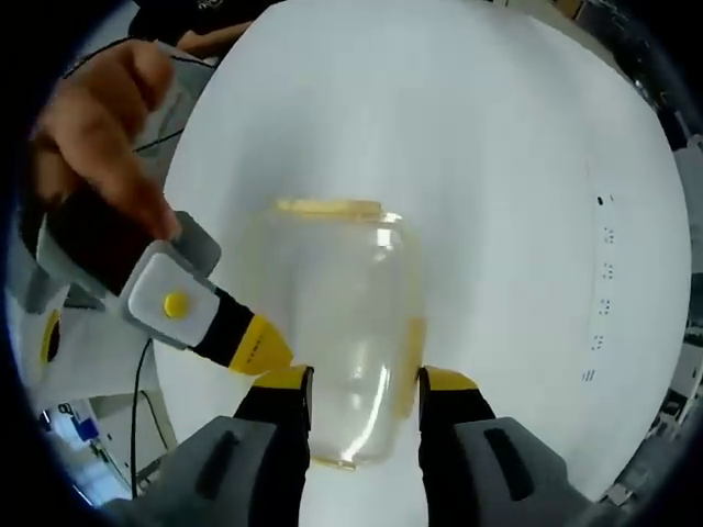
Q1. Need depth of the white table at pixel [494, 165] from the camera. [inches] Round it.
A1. 7

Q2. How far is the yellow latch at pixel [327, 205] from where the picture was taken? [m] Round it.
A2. 0.20

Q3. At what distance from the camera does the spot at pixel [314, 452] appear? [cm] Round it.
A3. 20

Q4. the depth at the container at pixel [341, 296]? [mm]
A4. 198

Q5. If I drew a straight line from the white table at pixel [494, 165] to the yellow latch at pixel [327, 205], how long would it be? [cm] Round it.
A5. 16

